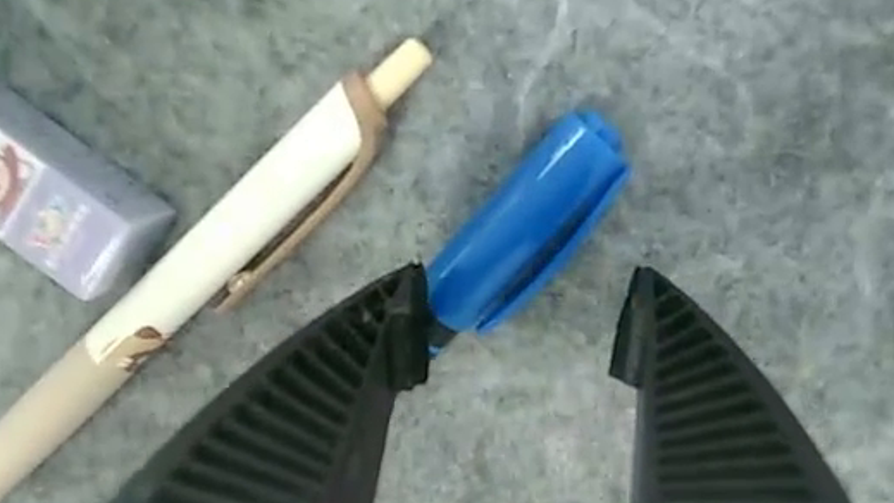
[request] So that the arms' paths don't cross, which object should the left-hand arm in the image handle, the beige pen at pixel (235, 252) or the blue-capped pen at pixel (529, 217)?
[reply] the beige pen
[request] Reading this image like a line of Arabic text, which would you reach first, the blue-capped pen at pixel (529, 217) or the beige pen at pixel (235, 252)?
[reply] the blue-capped pen
